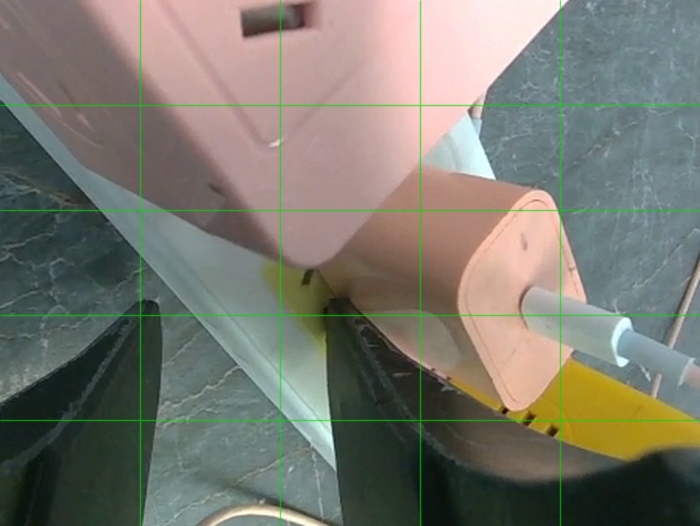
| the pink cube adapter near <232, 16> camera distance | 0.057 m. |
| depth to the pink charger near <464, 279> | 0.107 m. |
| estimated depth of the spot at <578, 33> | 0.233 m. |
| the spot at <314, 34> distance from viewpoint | 0.061 m. |
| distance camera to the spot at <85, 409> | 0.085 m. |
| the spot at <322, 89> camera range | 0.062 m. |
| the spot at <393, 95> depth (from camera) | 0.067 m. |
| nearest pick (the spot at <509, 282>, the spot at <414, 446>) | The spot at <414, 446>. |
